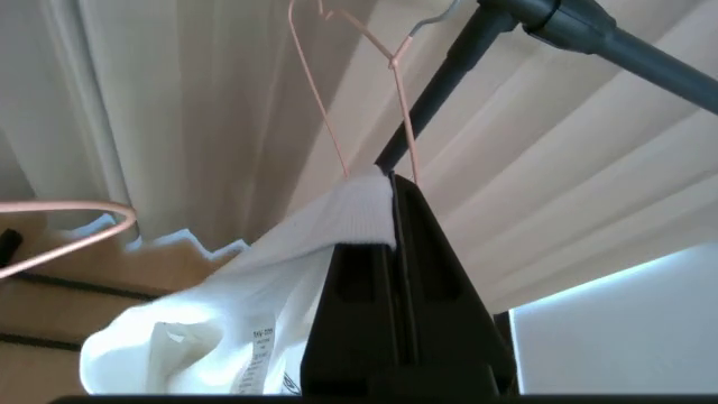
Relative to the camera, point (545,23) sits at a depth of 22cm.
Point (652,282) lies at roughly 91cm from the camera.
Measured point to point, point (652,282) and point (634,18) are 76cm apart.
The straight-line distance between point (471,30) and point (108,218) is 120cm.
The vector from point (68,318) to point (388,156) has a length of 109cm.
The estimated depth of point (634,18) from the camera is 43cm.
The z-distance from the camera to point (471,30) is 24cm.
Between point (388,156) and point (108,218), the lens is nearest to point (388,156).
